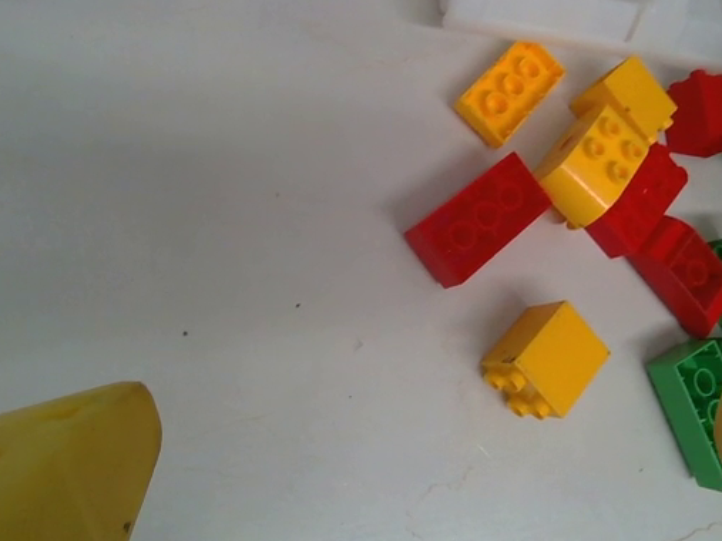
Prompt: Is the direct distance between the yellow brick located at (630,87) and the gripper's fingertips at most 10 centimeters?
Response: No

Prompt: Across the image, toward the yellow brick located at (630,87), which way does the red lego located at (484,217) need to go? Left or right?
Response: Right

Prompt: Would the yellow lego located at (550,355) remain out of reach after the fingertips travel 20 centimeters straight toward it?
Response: No

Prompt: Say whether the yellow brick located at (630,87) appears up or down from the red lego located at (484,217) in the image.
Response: Up

